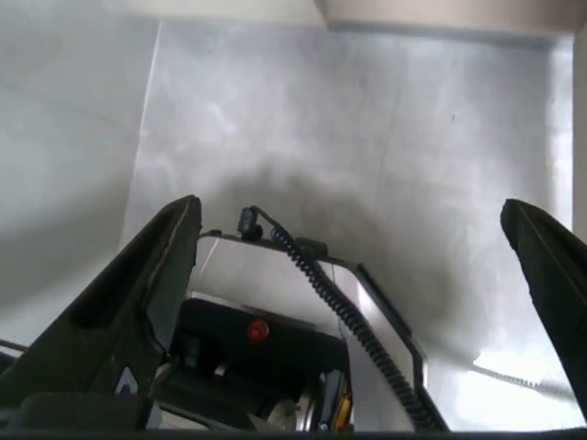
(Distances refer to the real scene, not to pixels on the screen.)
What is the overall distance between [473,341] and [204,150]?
685 mm

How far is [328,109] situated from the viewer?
32.16 inches

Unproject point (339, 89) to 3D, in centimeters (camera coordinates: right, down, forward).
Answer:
(9.4, -26.4, 80.9)

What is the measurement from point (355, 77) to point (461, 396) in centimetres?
65.6

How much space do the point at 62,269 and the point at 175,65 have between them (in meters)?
0.506

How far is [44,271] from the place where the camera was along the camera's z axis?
842 mm

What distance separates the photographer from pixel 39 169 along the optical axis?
2.533 ft

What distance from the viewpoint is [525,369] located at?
0.703 meters

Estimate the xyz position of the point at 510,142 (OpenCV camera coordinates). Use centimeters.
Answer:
(39.4, -14.1, 69.8)

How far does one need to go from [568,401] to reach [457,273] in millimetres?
294

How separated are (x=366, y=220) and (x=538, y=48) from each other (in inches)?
17.30

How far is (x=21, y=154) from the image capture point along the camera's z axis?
0.736m

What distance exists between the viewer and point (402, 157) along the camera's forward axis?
0.765m

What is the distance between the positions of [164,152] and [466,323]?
2.460 ft

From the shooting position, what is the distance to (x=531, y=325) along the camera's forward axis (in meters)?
0.695

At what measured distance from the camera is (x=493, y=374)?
72.3 cm

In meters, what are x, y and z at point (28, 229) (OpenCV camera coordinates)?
(-0.488, 0.017, 0.783)

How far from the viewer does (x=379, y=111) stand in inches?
30.73
